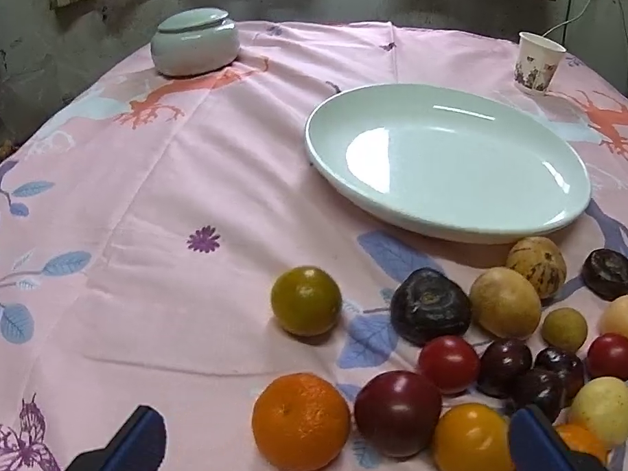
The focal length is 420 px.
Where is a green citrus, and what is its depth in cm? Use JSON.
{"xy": [305, 301], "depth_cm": 22.1}
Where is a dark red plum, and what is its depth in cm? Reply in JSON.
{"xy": [398, 412], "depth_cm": 17.6}
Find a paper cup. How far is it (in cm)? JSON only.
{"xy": [539, 62], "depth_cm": 48.6}
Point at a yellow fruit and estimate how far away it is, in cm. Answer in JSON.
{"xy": [473, 444], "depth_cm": 16.5}
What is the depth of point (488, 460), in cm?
16.4
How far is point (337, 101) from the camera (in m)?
0.386
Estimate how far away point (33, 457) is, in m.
0.167
